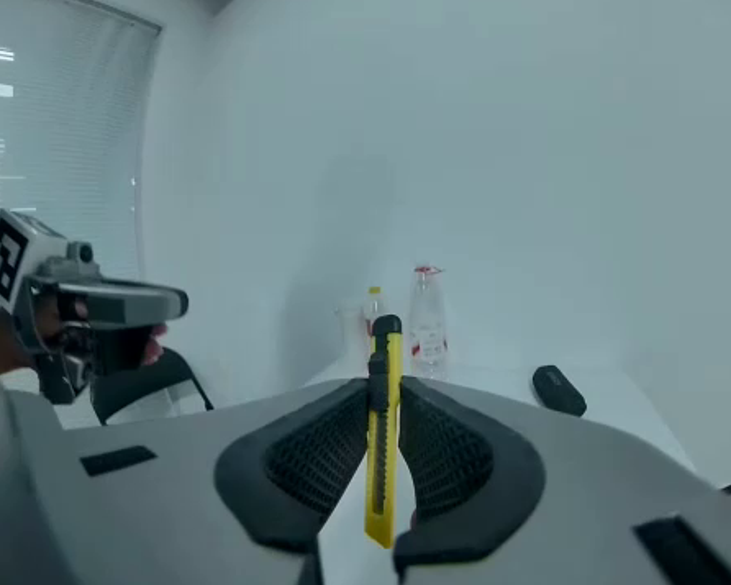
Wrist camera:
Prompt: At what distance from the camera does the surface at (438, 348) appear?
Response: 58.7 cm.

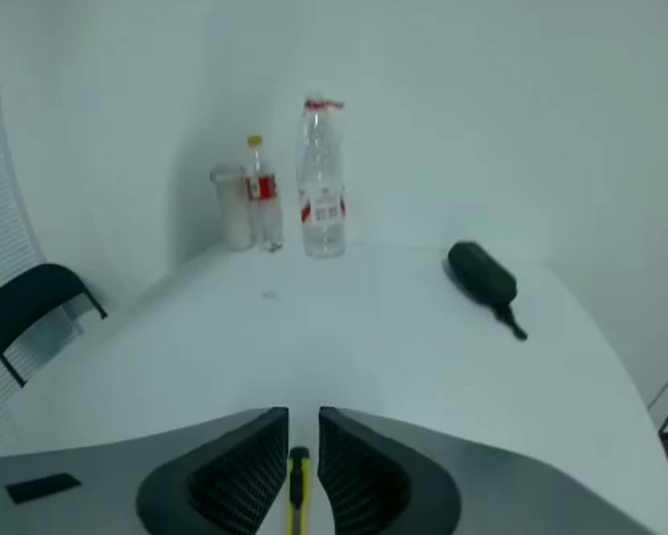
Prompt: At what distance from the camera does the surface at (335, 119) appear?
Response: 42.0 cm.

